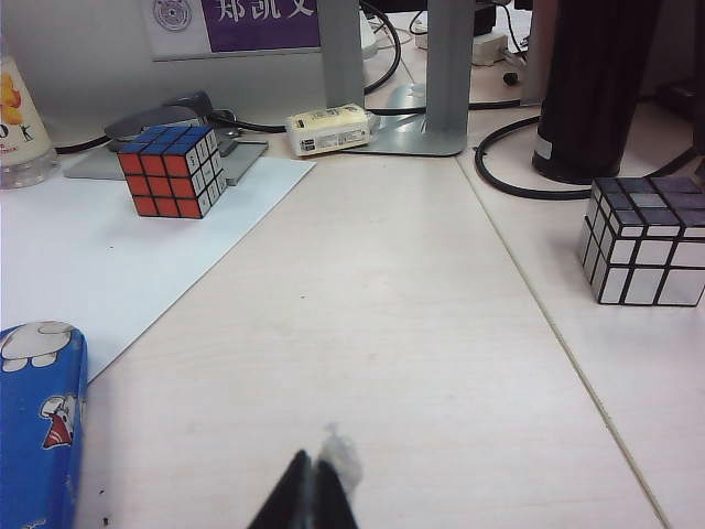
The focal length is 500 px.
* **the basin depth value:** Basin not visible.
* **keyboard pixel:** No keyboard in view.
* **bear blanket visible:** No.
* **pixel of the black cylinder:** column 589, row 89
